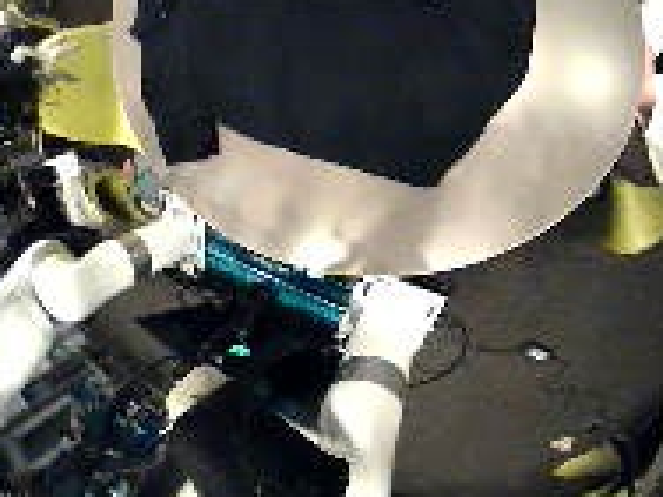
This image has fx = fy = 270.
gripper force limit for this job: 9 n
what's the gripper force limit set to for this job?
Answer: the gripper force limit is set to 9 n.
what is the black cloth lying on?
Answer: the black cloth is on a pale, rounded table.
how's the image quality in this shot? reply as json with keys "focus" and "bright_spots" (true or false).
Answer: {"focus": "blurry", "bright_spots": true}
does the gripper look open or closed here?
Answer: can't tell for sure
What's the distance from my viewpoint to point x=417, y=304, in cm? No need to be exact. Answer in JSON.
Answer: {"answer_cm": 41}
Taking depth into account, what's the distance between the dark garment seen at x=347, y=12 and point x=216, y=220, in cm? No need to be exact. Answer in JSON.
Answer: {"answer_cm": 36}
Looking at this photo, what's the depth of the dark garment seen at x=347, y=12, in cm? No need to be exact. Answer in JSON.
Answer: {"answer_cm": 23}
